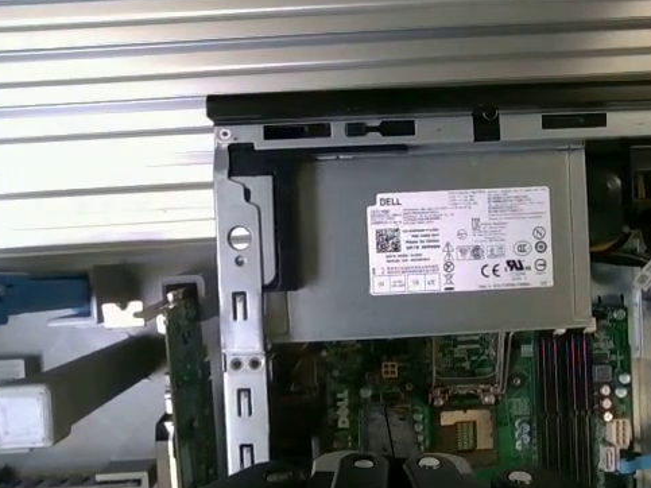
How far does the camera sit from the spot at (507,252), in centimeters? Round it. 22
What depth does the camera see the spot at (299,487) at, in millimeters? 103
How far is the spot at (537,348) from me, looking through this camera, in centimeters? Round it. 36
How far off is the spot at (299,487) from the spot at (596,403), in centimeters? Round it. 32
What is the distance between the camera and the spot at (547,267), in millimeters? 222
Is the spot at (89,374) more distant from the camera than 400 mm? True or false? False
